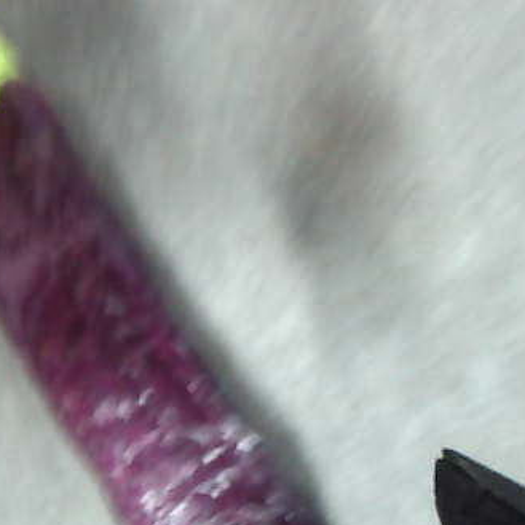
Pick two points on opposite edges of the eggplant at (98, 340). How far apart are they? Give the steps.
Actual size: about 3.1 cm
Endpoints: (37, 380), (161, 299)
Size in pixels = sqrt((161 - 37)^2 + (380 - 299)^2) = 148 px
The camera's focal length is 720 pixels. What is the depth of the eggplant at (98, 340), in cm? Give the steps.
Depth = focal length * actual size / size in pixels = 720 * 3.1 / 148 = 15.1 cm
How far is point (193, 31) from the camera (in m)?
0.17
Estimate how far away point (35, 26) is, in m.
0.17
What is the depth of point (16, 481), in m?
0.17
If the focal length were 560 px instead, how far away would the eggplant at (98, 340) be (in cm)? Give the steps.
Depth = focal length * actual size / size in pixels = 560 * 3.1 / 148 = 11.7 cm
